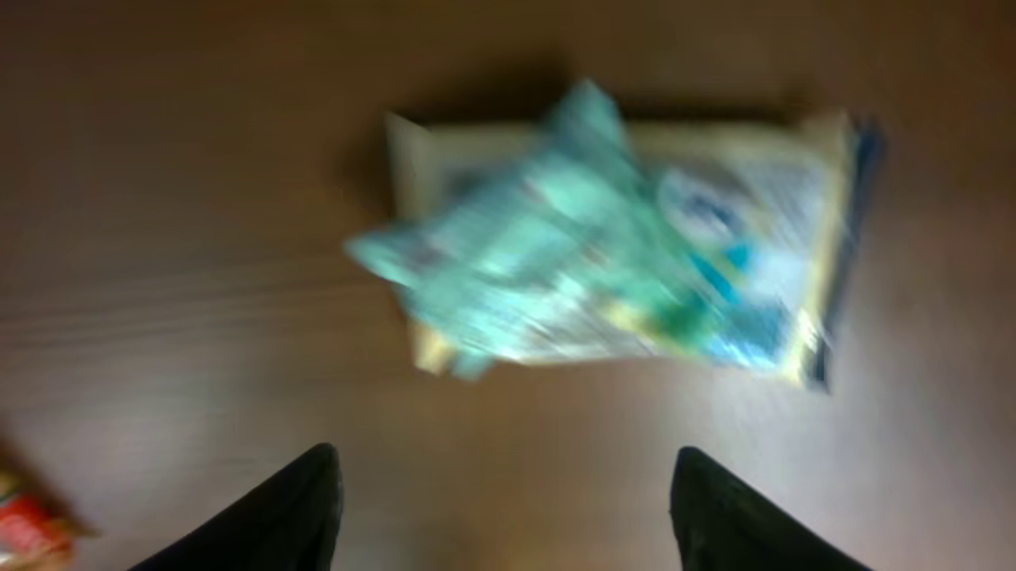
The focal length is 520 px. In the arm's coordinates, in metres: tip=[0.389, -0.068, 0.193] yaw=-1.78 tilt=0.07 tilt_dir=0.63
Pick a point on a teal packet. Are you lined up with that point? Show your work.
Teal packet: pixel (532, 238)
Going straight down, the gripper lands at: (522, 245)
Gap right in the picture ≈ 0.004 m
Gap up in the picture ≈ 0.003 m
Picture right, in the arm's axes = (cos(yaw), sin(yaw)) = (cos(-1.78), sin(-1.78)) = (-0.208, -0.978)
Picture up, in the arm's axes = (-sin(yaw), cos(yaw)) = (0.978, -0.208)
Move = gap right * picture right + gap up * picture up = 0.004 * (-0.208, -0.978) + 0.003 * (0.978, -0.208) = (0.002, -0.005) m
Target = tip + move = (0.389, -0.068) + (0.002, -0.005) = (0.391, -0.073) m
Length of the move = sqrt(0.002^2 + (-0.005)^2) = 0.005 m
Lined up (within 0.02 m)? 0.005 < 0.02, so yes
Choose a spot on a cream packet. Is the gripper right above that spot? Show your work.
Cream packet: pixel (762, 272)
Going straight down, the gripper lands at: (522, 245)
Gap right in the picture ≈ 0.116 m
Gap up in the picture ≈ -0.018 m
Picture right, in the arm's axes = (cos(yaw), sin(yaw)) = (cos(-1.78), sin(-1.78)) = (-0.208, -0.978)
Picture up, in the arm's axes = (-sin(yaw), cos(yaw)) = (0.978, -0.208)
Move = gap right * picture right + gap up * picture up = 0.116 * (-0.208, -0.978) + (-0.018) * (0.978, -0.208) = (-0.042, -0.110) m
Target = tip + move = (0.389, -0.068) + (-0.042, -0.110) = (0.347, -0.178) m
Length of the move = sqrt((-0.042)^2 + (-0.110)^2) = 0.118 m
Lined up (within 0.02 m)? 0.118 >= 0.02, so no
